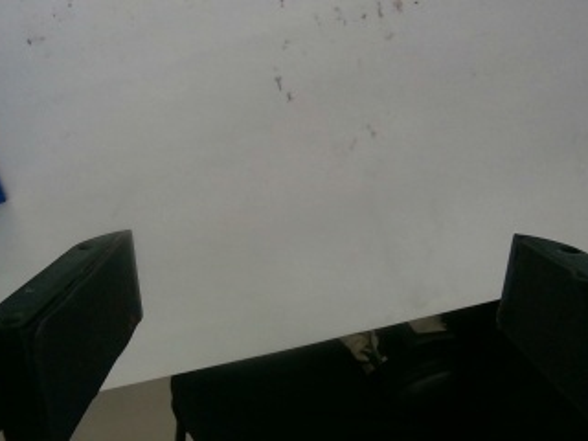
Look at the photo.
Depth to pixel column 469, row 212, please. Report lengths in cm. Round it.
That's 24 cm.

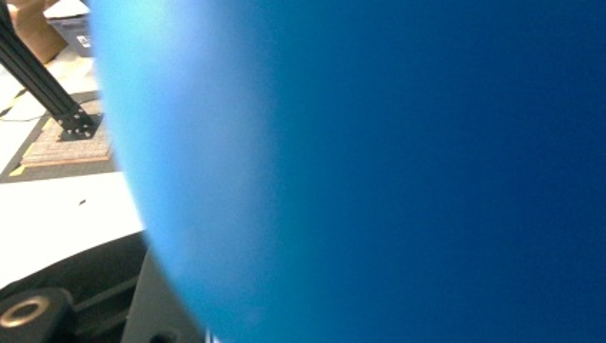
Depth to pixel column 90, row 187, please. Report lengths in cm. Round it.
That's 122 cm.

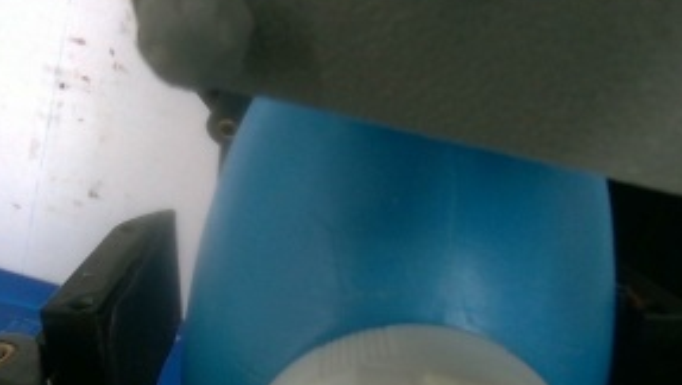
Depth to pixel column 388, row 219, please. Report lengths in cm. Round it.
That's 7 cm.

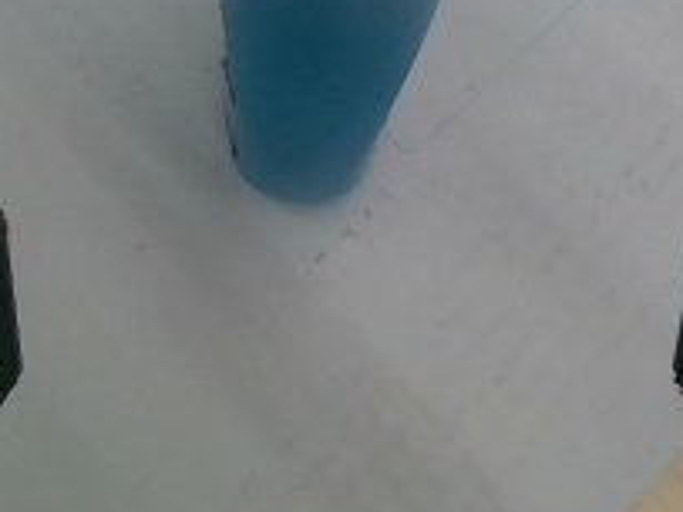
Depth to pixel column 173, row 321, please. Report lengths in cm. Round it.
That's 23 cm.

